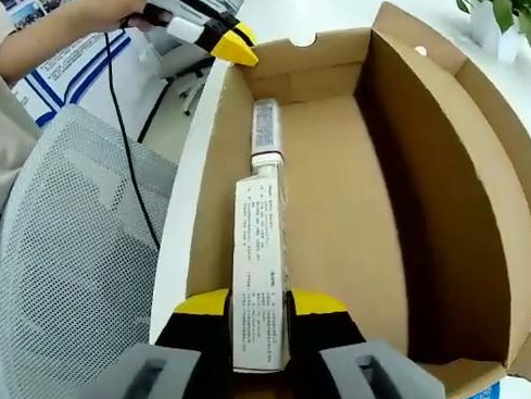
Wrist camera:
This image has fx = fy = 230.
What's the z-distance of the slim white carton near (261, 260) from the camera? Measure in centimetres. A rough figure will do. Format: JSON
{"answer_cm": 12}
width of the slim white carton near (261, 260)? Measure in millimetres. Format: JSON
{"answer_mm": 28}
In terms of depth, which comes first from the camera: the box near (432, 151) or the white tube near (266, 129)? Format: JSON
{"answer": "box"}
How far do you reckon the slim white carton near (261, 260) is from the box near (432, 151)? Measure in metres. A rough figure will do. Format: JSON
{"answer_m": 0.13}
